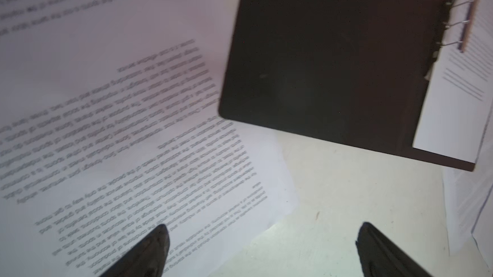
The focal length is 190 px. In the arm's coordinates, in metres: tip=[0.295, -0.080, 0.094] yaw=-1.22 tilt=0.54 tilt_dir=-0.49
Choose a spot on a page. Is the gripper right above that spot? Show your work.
Page: at (115, 151)
Where the gripper would land: (221, 180)
Error right in the picture ≈ -0.074 m
Error up in the picture ≈ 0.030 m
Picture right, in the arm's axes = (cos(yaw), sin(yaw)) = (cos(-1.22), sin(-1.22)) = (0.344, -0.939)
Picture up, in the arm's axes = (-sin(yaw), cos(yaw)) = (0.939, 0.344)
Move = error right * picture right + error up * picture up = -0.074 * (0.344, -0.939) + 0.030 * (0.939, 0.344) = (0.003, 0.080) m
Target = tip + move = (0.295, -0.080) + (0.003, 0.080) = (0.298, 0.000) m
Length of the move = sqrt(0.003^2 + 0.080^2) = 0.080 m
Lined up (within 0.02 m)? 0.080 >= 0.02, so no
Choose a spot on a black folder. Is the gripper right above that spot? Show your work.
Black folder: at (339, 26)
Where the gripper would land: (221, 180)
Error right in the picture ≈ 0.120 m
Error up in the picture ≈ 0.133 m
Picture right, in the arm's axes = (cos(yaw), sin(yaw)) = (cos(-1.22), sin(-1.22)) = (0.344, -0.939)
Picture up, in the arm's axes = (-sin(yaw), cos(yaw)) = (0.939, 0.344)
Move = error right * picture right + error up * picture up = 0.120 * (0.344, -0.939) + 0.133 * (0.939, 0.344) = (0.166, -0.067) m
Target = tip + move = (0.295, -0.080) + (0.166, -0.067) = (0.461, -0.147) m
Length of the move = sqrt(0.166^2 + (-0.067)^2) = 0.179 m
Lined up (within 0.02 m)? 0.179 >= 0.02, so no
